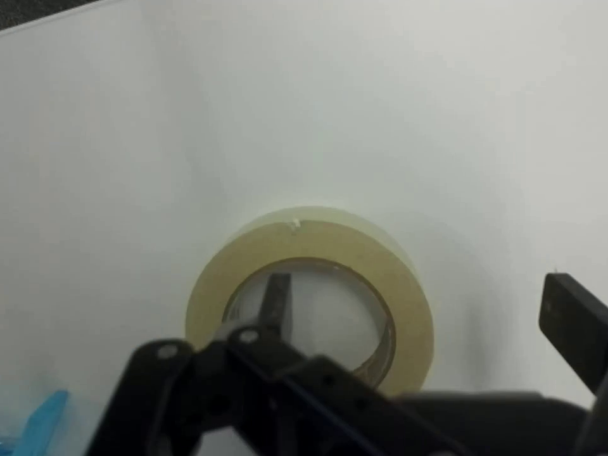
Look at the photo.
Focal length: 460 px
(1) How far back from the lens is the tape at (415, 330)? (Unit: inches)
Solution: 7.9 inches
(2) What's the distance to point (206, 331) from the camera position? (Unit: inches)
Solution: 8.3 inches
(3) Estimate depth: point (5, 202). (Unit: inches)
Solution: 9.1 inches
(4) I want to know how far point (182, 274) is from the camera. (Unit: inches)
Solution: 9.1 inches
